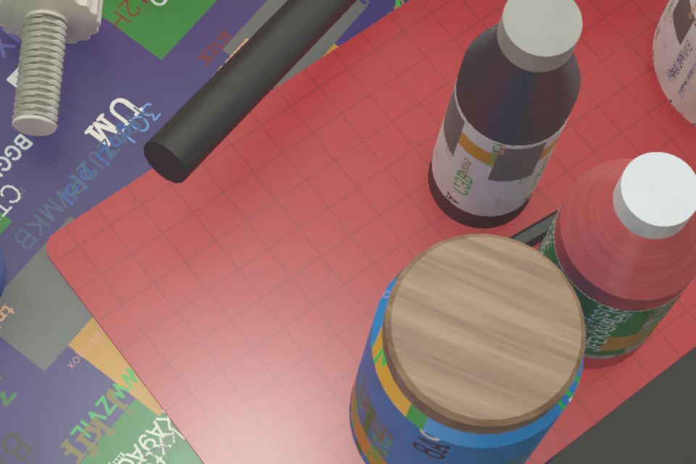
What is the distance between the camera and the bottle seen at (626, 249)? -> Around 670 millimeters
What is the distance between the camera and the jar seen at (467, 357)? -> Around 633 millimeters
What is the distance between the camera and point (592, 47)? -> Around 825 millimeters
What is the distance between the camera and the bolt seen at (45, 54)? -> Around 768 millimeters
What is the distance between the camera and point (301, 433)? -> Around 746 millimeters
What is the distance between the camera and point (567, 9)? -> Around 658 millimeters
